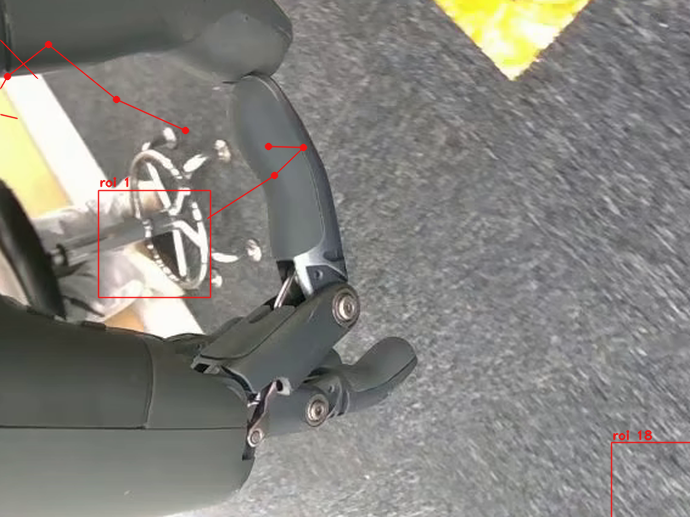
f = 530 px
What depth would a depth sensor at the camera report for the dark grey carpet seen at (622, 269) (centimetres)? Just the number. 53.4
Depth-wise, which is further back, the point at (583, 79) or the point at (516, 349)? point at (516, 349)
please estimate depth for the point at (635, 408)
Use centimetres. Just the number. 57.4
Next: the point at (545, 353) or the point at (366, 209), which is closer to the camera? point at (545, 353)
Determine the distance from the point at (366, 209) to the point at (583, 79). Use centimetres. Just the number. 32.4
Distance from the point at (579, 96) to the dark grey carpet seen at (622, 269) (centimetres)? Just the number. 17.3
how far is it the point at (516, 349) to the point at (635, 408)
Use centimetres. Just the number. 13.5
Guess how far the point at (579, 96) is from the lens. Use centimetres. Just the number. 50.6
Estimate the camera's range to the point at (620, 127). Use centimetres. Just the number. 49.2
